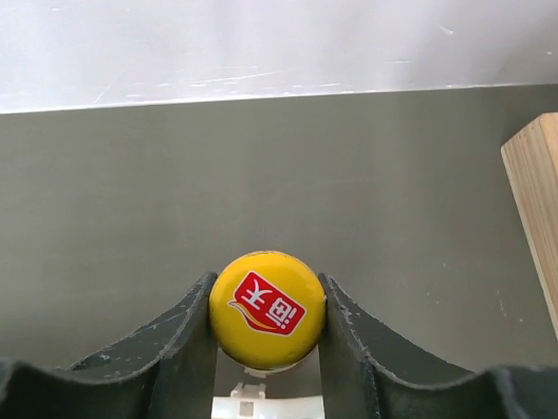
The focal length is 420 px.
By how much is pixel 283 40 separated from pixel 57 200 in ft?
0.673

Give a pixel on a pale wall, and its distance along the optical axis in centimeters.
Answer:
(260, 33), 27.8 centimeters

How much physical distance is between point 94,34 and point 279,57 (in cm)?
12.3

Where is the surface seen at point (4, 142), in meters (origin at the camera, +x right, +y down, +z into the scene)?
(-0.217, -0.053, 0.328)

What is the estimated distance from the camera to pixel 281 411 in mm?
208

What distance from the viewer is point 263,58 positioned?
0.303 m

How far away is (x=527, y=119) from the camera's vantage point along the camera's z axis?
34.6 centimetres

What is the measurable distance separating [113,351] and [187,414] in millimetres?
21

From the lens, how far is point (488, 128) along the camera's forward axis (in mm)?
342

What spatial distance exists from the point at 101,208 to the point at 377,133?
0.735ft

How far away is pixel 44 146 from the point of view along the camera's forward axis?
1.074ft

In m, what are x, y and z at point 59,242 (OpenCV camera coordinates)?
(-0.163, 0.025, 0.306)

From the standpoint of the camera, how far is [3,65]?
0.287m

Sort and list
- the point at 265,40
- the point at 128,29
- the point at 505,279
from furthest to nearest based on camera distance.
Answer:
the point at 505,279, the point at 265,40, the point at 128,29

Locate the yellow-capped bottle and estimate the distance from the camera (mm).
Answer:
(266, 310), 111 mm

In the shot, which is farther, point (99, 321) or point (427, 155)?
point (427, 155)

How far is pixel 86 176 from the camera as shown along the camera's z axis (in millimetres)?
321

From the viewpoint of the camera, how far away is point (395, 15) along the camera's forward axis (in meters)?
0.272

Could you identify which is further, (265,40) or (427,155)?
(427,155)
